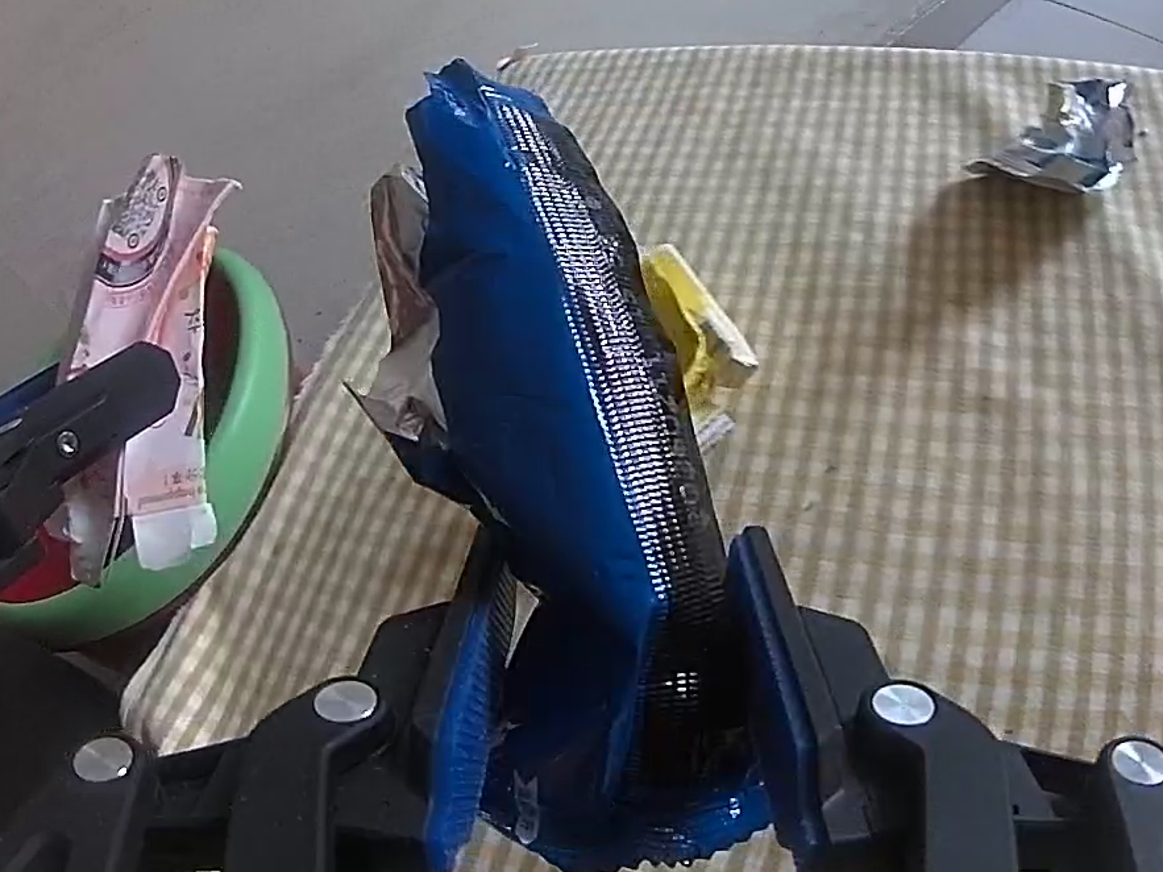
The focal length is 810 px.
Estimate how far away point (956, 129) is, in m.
0.354
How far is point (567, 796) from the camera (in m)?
0.093
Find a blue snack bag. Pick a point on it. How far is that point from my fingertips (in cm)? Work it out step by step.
Where the fingertips would meet: at (621, 577), depth ≈ 12.9 cm
Blue snack bag: at (574, 415), depth ≈ 9.9 cm
Forward = object depth - fingertip depth = 9.9 - 12.9 = -3.0 cm
Right of the fingertips ≈ -0.6 cm
Down from the fingertips ≈ -2.9 cm
Straight-line distance = √(forward² + right² + down²) = √((-3.0)² + (-0.6)² + (-2.9)²) = 4.2 cm
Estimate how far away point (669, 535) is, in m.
0.099
